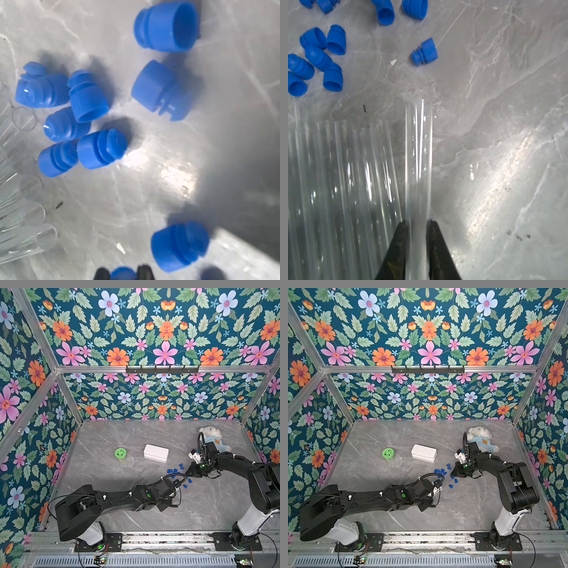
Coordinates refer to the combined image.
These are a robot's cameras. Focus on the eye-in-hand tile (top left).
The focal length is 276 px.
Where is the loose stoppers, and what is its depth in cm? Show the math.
Location: (75, 125)
Opposite edges: (58, 111), (72, 139)
Size in the image = √((72 - 58)² + (139 - 111)²) = 31 px
True size ≈ 1.4 cm
Distance = focal length × true size / size in the image = 276 × 1.4 / 31 = 12.5 cm
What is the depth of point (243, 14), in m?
0.086
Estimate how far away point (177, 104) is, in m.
0.095
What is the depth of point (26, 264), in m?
0.212
